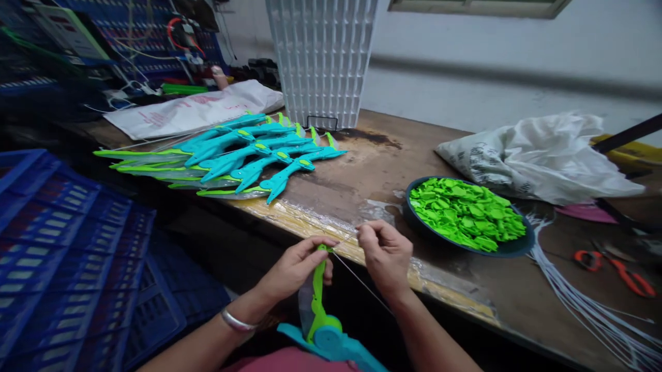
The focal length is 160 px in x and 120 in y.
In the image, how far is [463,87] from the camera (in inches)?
58.68

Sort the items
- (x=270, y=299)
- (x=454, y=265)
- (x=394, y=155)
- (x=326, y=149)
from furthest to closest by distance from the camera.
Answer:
(x=394, y=155)
(x=326, y=149)
(x=454, y=265)
(x=270, y=299)

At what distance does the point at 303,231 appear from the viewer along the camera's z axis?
0.419 metres

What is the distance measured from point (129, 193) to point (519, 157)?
2.010m

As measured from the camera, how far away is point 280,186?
1.637ft

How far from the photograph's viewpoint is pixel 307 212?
46.4 cm

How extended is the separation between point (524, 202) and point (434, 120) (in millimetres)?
1831

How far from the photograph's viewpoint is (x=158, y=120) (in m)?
0.763

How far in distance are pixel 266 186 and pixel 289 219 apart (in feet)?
0.497

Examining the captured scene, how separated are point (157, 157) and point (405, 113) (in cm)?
223.7

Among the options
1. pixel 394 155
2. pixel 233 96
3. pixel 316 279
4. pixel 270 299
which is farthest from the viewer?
pixel 233 96

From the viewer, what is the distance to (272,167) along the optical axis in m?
0.624

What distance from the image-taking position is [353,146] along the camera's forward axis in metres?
0.752

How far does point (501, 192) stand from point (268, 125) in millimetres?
893

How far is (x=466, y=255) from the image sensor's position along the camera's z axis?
1.375 ft

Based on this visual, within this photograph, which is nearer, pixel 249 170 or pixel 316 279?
pixel 316 279

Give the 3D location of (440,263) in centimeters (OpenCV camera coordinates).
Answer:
(28.2, 24.7, 39.6)

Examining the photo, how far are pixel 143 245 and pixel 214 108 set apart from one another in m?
0.864

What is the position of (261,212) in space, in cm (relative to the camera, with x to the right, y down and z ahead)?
(-17.4, 9.5, 45.5)

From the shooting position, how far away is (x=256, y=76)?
2.046 meters

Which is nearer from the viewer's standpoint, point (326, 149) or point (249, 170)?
point (249, 170)

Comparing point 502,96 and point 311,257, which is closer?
point 311,257

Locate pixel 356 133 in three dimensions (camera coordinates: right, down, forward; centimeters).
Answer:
(17.5, -37.2, 86.5)
